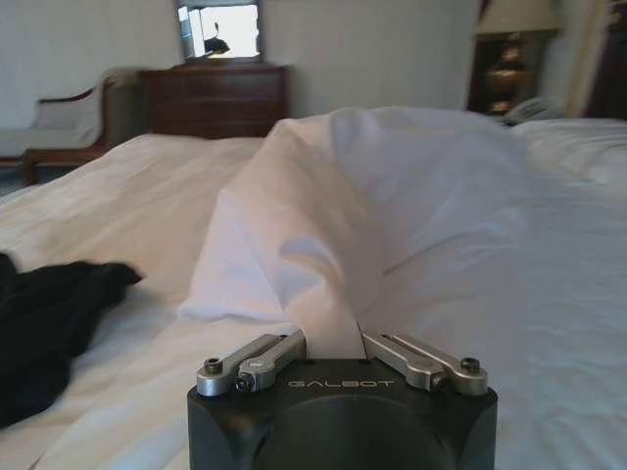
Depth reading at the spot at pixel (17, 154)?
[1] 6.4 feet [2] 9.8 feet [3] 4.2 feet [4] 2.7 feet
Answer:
2
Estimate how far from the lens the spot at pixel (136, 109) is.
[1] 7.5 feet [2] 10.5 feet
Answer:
2
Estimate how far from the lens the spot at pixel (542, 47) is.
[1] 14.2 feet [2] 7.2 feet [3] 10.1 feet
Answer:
2
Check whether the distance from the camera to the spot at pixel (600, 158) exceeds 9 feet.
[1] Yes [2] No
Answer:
2
